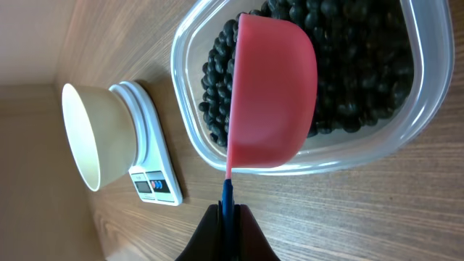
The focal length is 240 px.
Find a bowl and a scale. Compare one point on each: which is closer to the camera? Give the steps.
Bowl: at (334, 151), depth ≈ 11.3 cm
Scale: at (154, 178), depth ≈ 39.1 cm
Comparison: 11.3 < 39.1
Closer: bowl
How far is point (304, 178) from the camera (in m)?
0.211
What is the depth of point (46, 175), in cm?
91.7
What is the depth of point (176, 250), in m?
0.446
